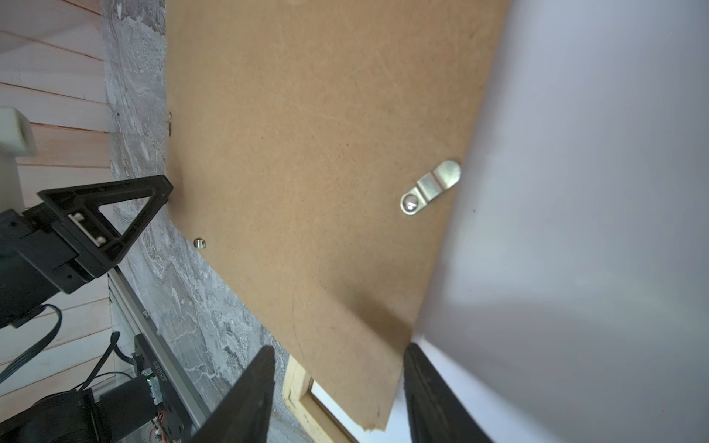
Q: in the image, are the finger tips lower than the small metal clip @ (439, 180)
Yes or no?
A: yes
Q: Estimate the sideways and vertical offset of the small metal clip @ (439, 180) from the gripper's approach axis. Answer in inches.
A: right 1.4 in, up 2.4 in
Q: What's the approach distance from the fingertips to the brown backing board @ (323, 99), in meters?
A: 0.056 m
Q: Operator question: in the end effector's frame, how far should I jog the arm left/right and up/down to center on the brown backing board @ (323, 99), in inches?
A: left 0.2 in, up 3.2 in
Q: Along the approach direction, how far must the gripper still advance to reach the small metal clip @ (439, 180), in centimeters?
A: 1.8 cm
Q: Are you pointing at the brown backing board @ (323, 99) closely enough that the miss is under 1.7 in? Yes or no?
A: no
